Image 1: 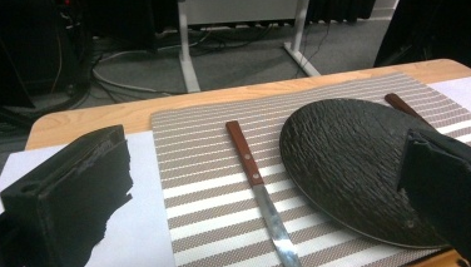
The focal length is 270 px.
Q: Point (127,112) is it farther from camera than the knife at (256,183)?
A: yes
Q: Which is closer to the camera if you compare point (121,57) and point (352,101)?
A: point (352,101)
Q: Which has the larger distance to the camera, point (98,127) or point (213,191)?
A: point (98,127)
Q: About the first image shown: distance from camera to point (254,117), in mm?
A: about 375 mm
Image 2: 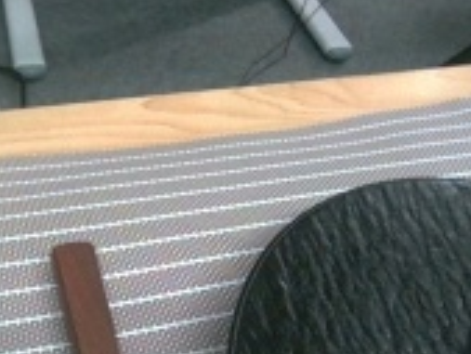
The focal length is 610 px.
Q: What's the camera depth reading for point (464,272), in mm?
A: about 251 mm
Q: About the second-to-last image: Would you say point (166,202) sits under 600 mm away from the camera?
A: yes
